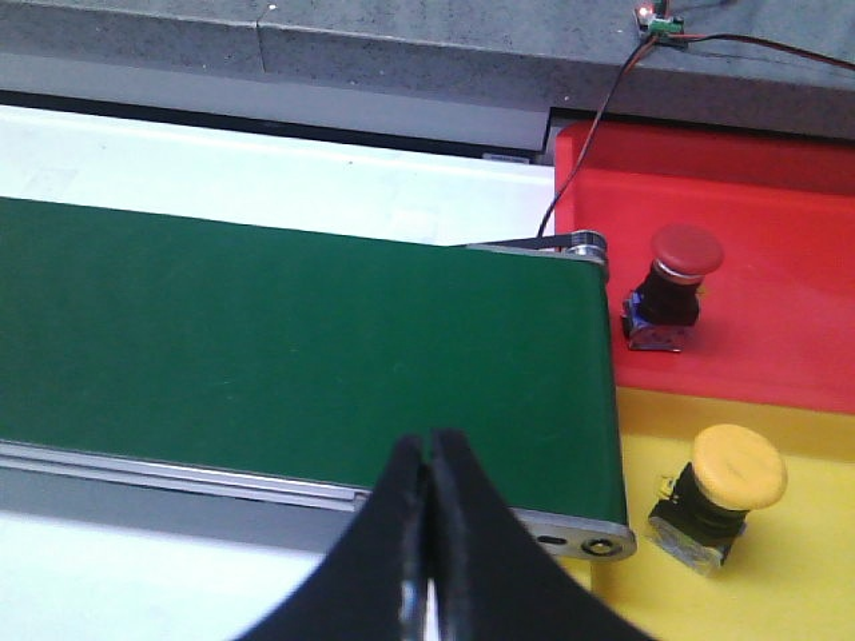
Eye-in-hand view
Operator: Does the yellow button located at (740, 470) measure less than 2 cm in width?
Robot: nope
Operator: In terms of width, is the red button located at (687, 250) larger than 6 cm?
Robot: nope
Operator: With respect to the red tray located at (772, 341), where is the yellow button located at (740, 470) in depth from the camera: closer or farther?
Robot: closer
Operator: In which horizontal direction must the yellow button located at (740, 470) be translated to be centred in the frame?
Robot: left
Operator: Compared to the red button located at (687, 250), which way vertically is the yellow button located at (740, 470) in the image, down or up?
Robot: down
